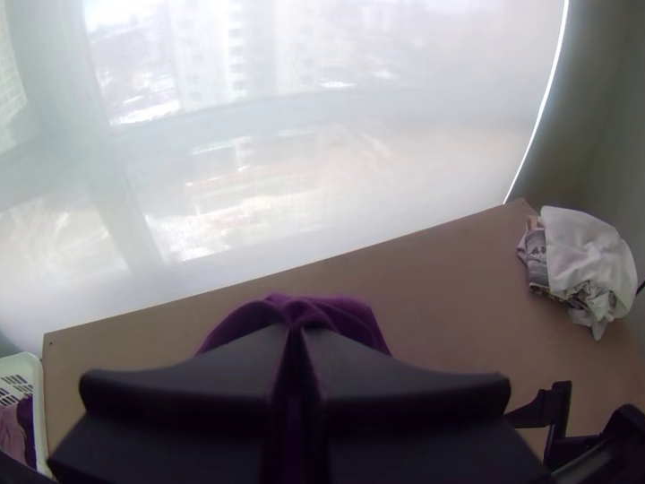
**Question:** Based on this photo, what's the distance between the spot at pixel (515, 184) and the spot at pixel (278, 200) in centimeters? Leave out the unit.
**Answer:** 96.4

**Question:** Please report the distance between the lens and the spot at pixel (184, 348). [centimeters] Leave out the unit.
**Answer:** 42.6

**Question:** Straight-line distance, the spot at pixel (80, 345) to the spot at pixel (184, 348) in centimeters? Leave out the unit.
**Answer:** 21.0

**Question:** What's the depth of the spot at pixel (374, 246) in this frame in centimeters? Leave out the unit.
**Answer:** 59.8

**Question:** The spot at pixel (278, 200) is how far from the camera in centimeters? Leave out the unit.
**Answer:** 73.3

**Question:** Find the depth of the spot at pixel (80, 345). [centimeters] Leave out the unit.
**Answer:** 39.4

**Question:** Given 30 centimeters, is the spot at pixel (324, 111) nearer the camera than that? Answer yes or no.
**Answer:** no

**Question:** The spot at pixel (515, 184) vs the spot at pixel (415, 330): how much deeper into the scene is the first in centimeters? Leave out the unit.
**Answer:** 59.1

